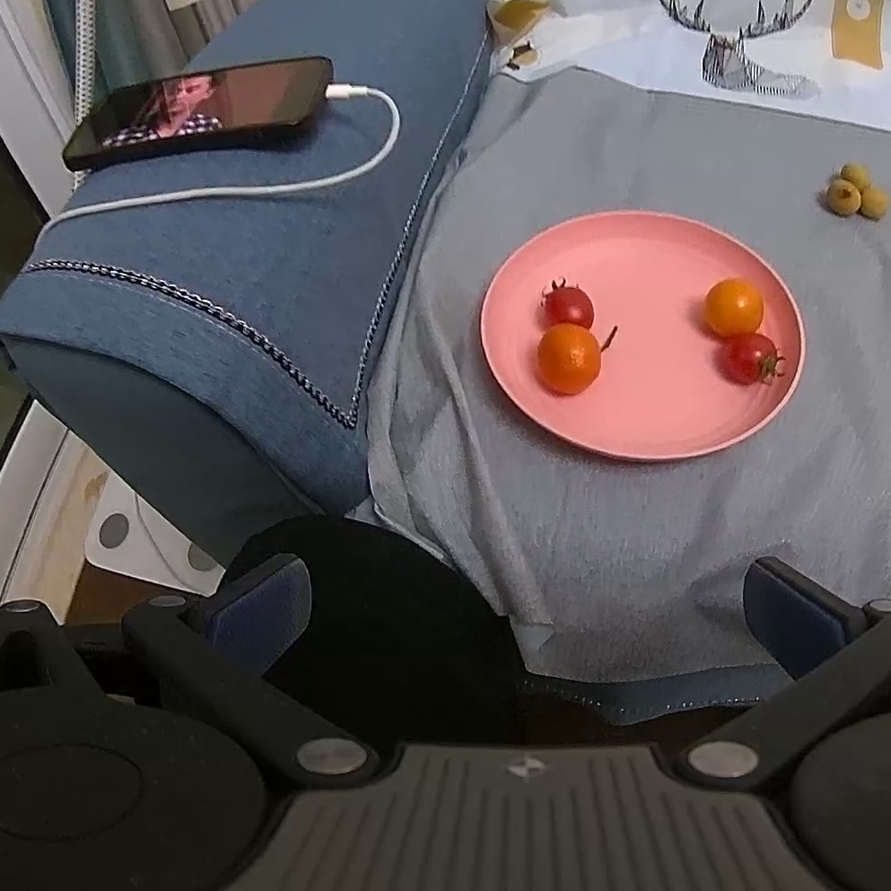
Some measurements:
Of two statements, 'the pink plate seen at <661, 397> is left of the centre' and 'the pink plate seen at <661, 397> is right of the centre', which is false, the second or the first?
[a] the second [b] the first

b

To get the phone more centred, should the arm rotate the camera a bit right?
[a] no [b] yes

a

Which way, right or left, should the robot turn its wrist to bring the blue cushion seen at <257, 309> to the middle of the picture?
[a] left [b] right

a

